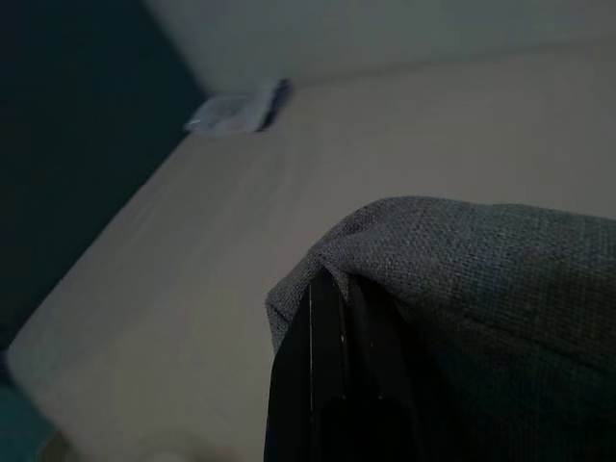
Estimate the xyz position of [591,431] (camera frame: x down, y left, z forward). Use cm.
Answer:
(3.5, -4.9, 6.8)

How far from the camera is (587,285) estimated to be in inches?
2.59

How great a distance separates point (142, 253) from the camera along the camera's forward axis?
31.50 inches

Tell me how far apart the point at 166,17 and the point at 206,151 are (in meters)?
0.37

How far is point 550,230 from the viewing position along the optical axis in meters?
0.07

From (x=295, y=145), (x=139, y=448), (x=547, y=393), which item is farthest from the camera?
(x=295, y=145)

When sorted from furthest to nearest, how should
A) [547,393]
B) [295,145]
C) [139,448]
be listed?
1. [295,145]
2. [139,448]
3. [547,393]

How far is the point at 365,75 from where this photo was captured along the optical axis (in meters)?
0.86

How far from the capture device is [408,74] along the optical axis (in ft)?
2.63

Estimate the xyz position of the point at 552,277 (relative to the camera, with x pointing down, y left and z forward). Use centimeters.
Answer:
(0.9, -4.3, 6.8)

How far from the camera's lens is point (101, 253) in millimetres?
878

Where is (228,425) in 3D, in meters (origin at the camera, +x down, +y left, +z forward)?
(0.221, 0.088, 0.435)

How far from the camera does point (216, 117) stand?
105.7cm

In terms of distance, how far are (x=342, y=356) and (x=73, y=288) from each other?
933 millimetres

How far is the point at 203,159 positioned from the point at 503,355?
92.8 cm

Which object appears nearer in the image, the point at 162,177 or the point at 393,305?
the point at 393,305

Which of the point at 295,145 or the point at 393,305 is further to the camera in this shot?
the point at 295,145

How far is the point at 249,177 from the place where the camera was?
78.9cm

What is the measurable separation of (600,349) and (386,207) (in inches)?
2.08

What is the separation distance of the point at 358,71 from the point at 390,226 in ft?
2.84

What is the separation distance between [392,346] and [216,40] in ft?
3.50

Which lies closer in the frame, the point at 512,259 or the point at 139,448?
the point at 512,259

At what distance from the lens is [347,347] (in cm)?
7.8
